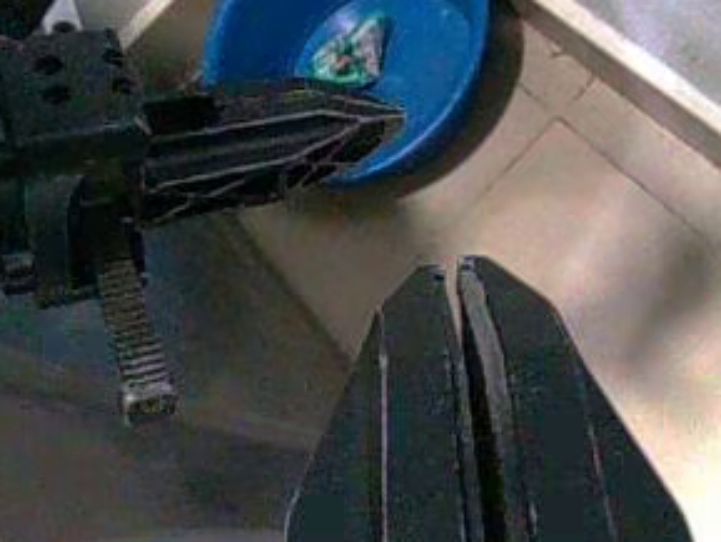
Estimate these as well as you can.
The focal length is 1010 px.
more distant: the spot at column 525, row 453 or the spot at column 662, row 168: The spot at column 662, row 168.
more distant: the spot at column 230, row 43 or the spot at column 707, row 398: The spot at column 230, row 43.
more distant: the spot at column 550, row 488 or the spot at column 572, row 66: The spot at column 572, row 66.
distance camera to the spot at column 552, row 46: 94.8 cm.
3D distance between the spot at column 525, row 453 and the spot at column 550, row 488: 0.3 cm.
